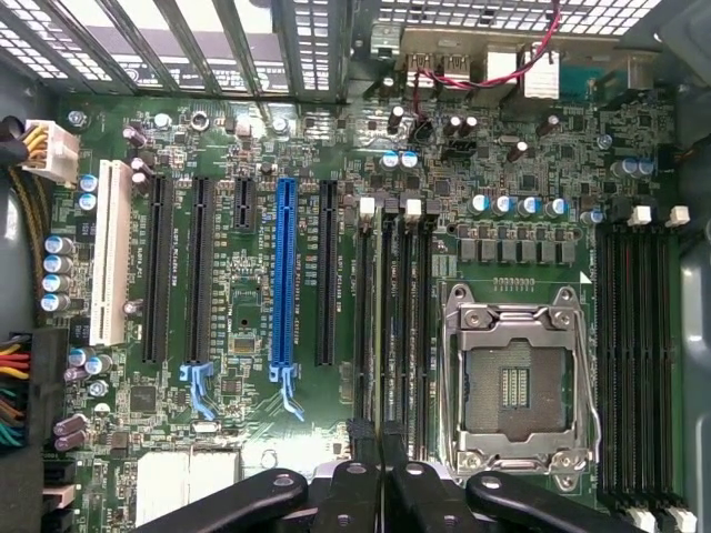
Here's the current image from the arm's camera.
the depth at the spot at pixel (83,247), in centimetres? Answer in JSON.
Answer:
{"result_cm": 21.2}
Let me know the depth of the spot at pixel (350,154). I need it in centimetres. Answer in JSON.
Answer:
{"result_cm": 22.4}
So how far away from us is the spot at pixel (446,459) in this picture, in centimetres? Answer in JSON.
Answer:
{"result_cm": 21.5}
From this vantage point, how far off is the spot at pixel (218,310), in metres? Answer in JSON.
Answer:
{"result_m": 0.215}
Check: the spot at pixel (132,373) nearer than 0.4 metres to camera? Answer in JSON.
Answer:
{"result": true}
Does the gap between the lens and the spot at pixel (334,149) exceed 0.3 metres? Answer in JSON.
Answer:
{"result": false}
